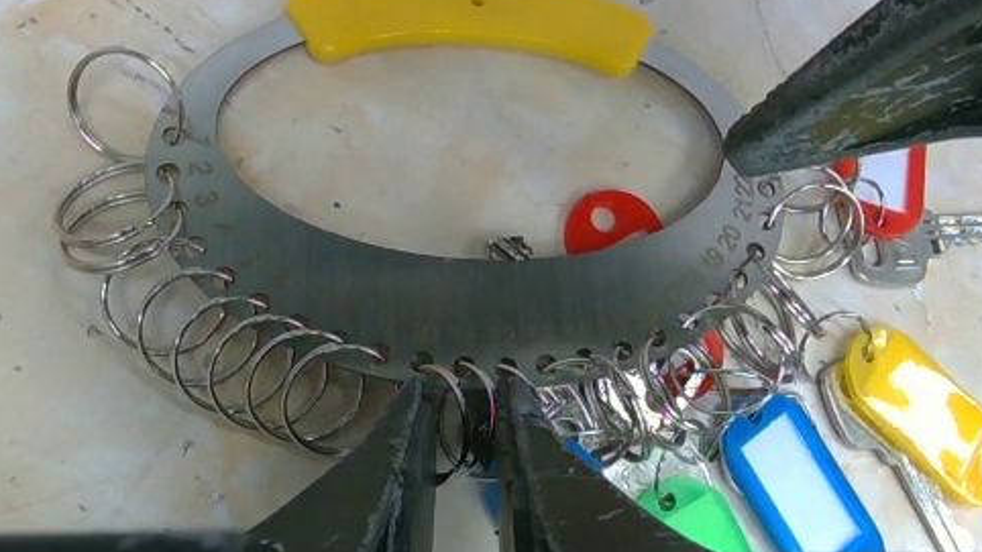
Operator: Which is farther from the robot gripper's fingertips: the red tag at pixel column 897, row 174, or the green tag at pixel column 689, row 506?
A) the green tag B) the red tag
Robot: B
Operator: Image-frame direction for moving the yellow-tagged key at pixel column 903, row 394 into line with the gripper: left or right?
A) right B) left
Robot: B
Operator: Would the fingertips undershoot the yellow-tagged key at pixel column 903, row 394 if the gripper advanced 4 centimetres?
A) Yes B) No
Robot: B
